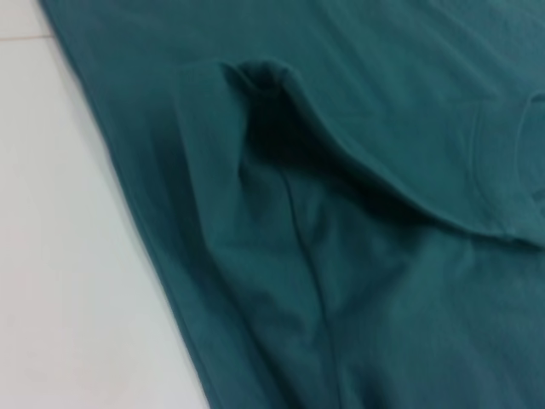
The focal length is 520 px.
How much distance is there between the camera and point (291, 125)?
242 mm

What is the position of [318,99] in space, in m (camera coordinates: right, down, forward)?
(0.031, -0.065, 0.310)

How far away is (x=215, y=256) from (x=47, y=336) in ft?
0.233

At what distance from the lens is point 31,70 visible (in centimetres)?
26.8

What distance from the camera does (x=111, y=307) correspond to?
0.211 meters

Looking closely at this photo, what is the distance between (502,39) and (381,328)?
0.277 metres

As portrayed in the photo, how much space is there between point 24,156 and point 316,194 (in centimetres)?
13.6

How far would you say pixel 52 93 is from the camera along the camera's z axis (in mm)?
263

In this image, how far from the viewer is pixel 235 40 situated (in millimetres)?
315

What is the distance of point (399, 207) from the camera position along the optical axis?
26.1 centimetres

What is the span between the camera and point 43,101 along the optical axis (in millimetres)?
259

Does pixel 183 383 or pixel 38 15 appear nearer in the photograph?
pixel 183 383

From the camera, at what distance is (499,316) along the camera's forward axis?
250mm

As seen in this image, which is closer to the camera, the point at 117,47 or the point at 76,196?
the point at 76,196

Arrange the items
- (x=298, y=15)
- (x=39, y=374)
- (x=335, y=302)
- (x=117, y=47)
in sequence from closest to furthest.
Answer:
(x=39, y=374) < (x=335, y=302) < (x=117, y=47) < (x=298, y=15)

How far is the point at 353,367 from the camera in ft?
0.699

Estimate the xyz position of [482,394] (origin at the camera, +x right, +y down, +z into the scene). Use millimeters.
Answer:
(92, 80, 223)

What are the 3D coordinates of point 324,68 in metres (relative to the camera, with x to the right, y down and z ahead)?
(0.036, -0.088, 0.327)

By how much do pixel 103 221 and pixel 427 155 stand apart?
184mm

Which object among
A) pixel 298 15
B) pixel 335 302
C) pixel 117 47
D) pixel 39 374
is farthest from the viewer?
pixel 298 15

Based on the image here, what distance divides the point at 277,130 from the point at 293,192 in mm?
30

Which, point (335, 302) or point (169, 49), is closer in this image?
point (335, 302)

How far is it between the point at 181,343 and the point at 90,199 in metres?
0.078
